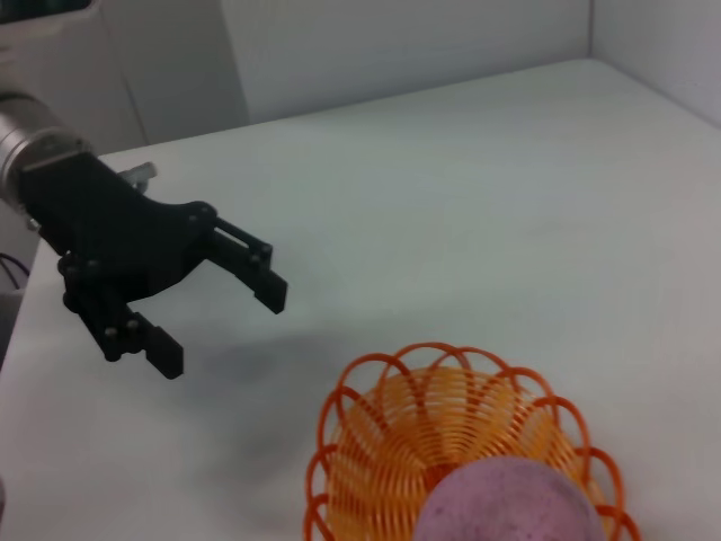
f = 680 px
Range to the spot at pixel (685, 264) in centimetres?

45.2 cm.

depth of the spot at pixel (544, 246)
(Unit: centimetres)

49.0 cm.

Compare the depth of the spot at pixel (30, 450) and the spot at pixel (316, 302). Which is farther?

The spot at pixel (316, 302).

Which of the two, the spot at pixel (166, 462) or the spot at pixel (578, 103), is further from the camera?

The spot at pixel (578, 103).

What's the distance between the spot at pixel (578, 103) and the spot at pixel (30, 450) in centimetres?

56.9 cm.

